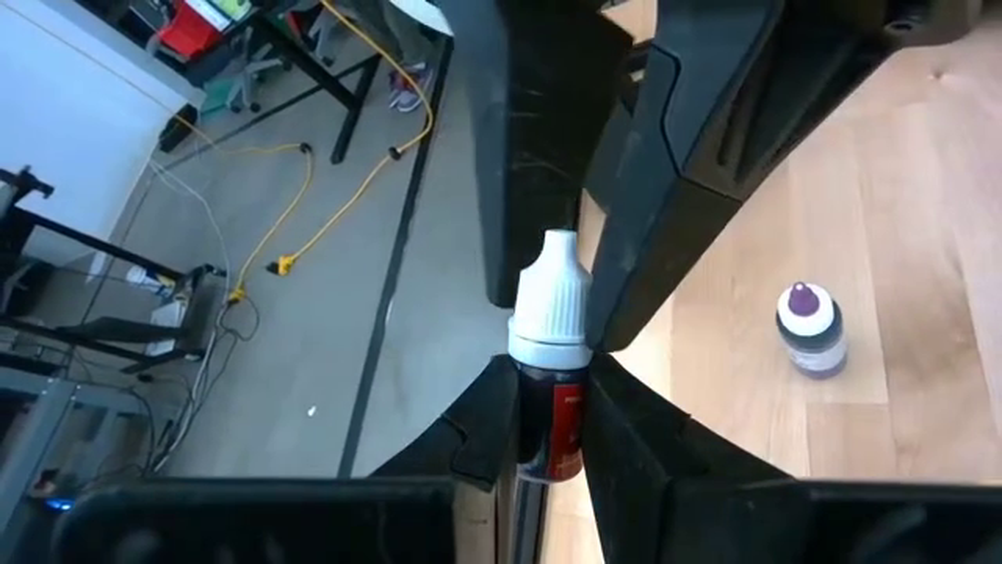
Prompt: How far should the jaws open to grab the white cap at (548, 347)?
Response: 1.4 centimeters.

Prompt: Please tell me how long the white cap at (548, 347) is.
A: 2.9 centimeters
B: 10.5 centimeters
C: 1.5 centimeters
D: 5.5 centimeters
Response: A

Prompt: What's the distance from my viewpoint to the white cap at (548, 347)?
A: 4.6 centimeters
B: 10.2 centimeters
Response: B

